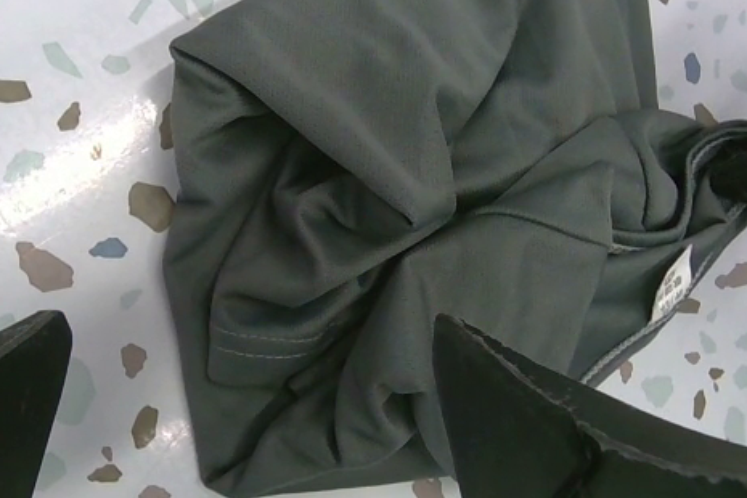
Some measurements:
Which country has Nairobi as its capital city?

Nairobi is the capital city of Kenya.

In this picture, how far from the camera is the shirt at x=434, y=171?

About 193 mm.

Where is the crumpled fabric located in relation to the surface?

The crumpled fabric is lying on top of the surface.

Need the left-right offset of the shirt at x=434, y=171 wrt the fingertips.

Right: 55 mm.

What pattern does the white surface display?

Irregular terrazzo-style flecks

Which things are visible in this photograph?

The photograph shows a crumpled garment, a speckled surface and the dark jaws of a gripper.

